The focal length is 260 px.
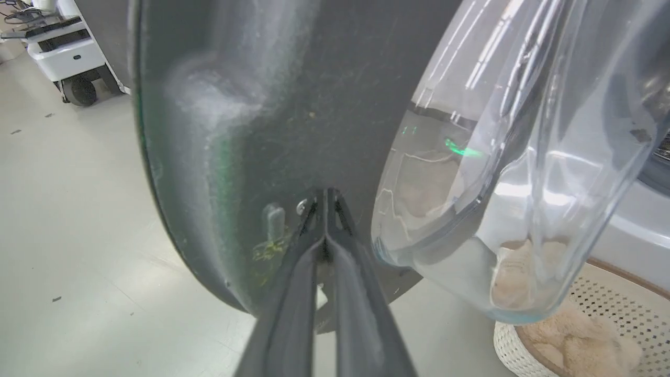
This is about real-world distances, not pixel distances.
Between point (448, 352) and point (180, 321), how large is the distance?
0.56 meters

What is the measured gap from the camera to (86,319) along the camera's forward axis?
0.51 metres

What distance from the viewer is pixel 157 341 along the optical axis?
1.708 ft

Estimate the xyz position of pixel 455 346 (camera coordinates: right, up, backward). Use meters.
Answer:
(0.242, -0.328, -0.500)

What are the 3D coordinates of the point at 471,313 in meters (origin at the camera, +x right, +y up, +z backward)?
(0.295, -0.282, -0.540)

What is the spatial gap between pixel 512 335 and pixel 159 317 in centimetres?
68.5

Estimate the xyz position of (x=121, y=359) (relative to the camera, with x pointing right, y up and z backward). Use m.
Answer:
(-0.420, -0.353, -0.483)

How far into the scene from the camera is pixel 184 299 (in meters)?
0.58

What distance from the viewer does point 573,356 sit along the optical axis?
1.263ft

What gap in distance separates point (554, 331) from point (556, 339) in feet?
0.04

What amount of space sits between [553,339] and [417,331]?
0.23m

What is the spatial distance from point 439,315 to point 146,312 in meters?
0.64

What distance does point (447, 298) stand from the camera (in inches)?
22.30

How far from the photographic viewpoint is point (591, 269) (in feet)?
1.47

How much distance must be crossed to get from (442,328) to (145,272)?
67.3 centimetres

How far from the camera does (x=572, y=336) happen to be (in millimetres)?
393

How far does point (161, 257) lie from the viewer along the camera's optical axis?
0.61 m

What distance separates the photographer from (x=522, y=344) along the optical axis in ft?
1.19
